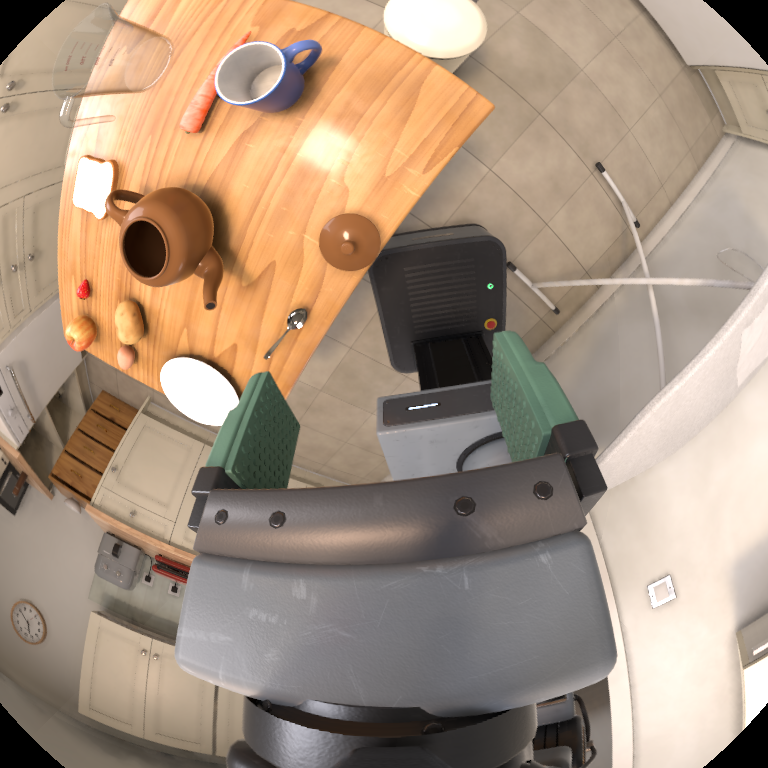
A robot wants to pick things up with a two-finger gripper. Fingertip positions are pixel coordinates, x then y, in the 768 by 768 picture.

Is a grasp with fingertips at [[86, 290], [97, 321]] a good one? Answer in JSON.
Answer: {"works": false, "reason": "finger_hits_object"}

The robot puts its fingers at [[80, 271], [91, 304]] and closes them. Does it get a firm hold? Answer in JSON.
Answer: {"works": true}

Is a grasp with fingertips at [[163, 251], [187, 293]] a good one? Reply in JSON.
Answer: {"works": true}

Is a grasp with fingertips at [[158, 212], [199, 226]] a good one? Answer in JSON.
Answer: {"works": false, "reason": "finger_hits_object"}

